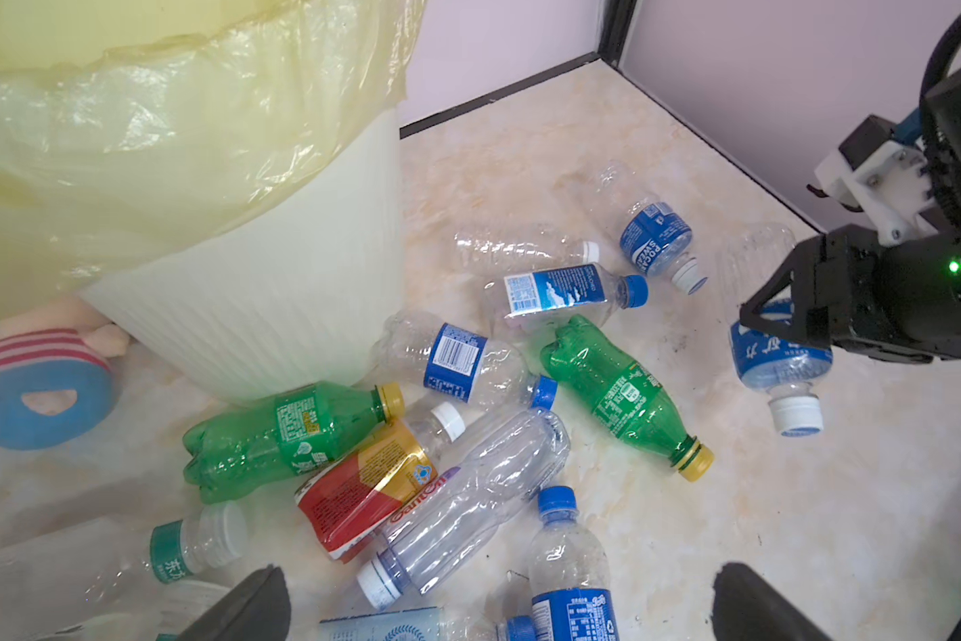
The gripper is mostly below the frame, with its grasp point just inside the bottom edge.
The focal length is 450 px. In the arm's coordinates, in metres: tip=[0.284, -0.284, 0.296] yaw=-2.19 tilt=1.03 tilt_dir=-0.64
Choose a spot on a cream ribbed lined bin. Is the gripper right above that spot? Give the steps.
Cream ribbed lined bin: pixel (274, 302)
Spot straight below the gripper: (474, 630)
Gap right in the image ≈ -0.126 m
Gap up in the image ≈ 0.158 m
Image right, in the arm's axes = (cos(yaw), sin(yaw)) = (cos(-2.19), sin(-2.19)) = (-0.580, -0.814)
Image up, in the arm's axes = (-sin(yaw), cos(yaw)) = (0.814, -0.580)
Move = gap right × image right + gap up × image up = -0.126 × (-0.580, -0.814) + 0.158 × (0.814, -0.580) = (0.202, 0.011) m
New position = tip + move = (0.284, -0.284) + (0.202, 0.011) = (0.486, -0.273) m
Length of the move = √(0.202² + 0.011²) = 0.202 m
Lined up (within 0.02 m)? 0.202 ≥ 0.02, so no
